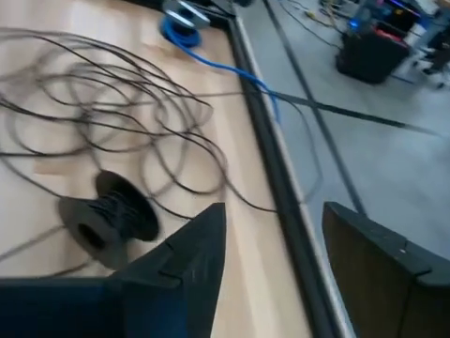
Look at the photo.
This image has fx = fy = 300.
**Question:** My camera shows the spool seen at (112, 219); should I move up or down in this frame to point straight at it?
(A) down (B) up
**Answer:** (A) down

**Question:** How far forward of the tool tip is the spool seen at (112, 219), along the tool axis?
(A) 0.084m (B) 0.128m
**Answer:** (A) 0.084m

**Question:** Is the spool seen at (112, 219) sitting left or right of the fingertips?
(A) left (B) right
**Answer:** (A) left

